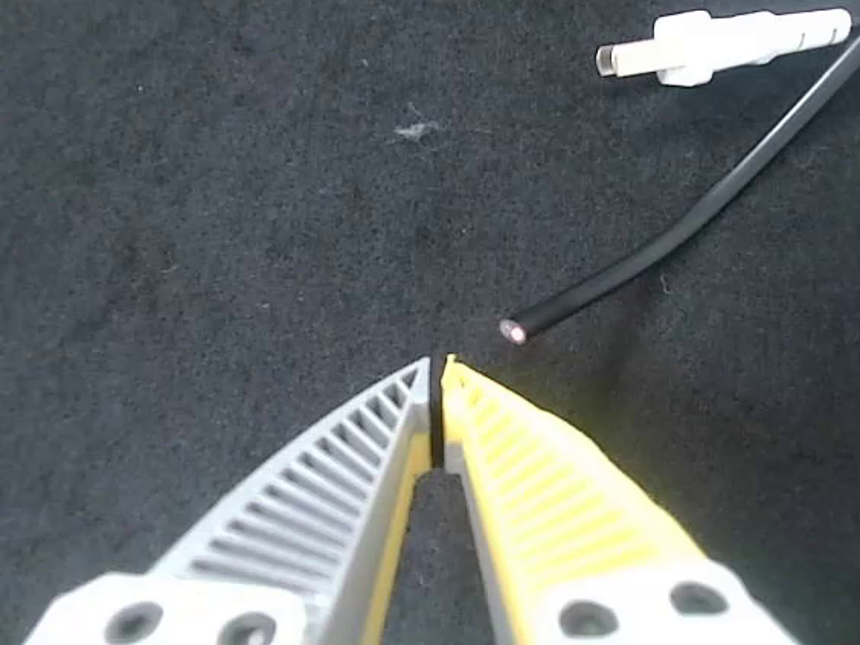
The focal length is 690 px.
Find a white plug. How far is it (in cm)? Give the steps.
Pixel: (693, 46)
Edge pixels: (598, 65), (850, 20)
Span in the image = √((850 - 598)² + (65 - 20)²) = 256 px
Physical span ≈ 5.4 cm
Distance from the camera = focal length · physical span / span in the image = 690 · 5.4 / 256 = 14.6 cm
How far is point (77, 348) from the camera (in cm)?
15.7
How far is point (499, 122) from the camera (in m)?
0.162
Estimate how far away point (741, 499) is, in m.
0.139
